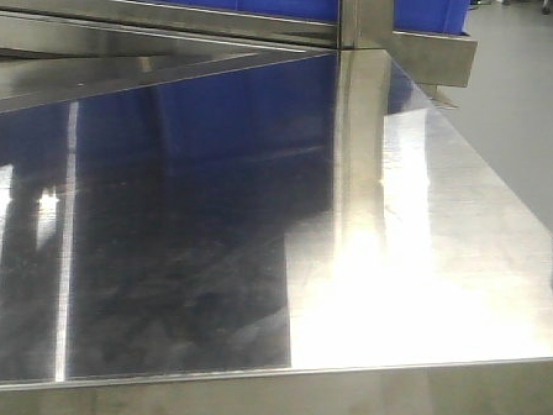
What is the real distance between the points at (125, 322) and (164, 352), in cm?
3.1
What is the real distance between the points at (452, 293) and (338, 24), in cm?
54.2
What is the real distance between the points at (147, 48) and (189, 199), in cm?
40.9
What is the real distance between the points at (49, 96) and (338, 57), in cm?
39.0
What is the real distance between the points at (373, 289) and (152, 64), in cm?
53.7
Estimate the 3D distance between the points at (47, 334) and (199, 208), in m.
0.137
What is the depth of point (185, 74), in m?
0.816
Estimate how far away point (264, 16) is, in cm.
80.6
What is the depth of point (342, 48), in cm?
78.3
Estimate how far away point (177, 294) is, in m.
0.311
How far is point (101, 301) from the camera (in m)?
0.306
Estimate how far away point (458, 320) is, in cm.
28.9
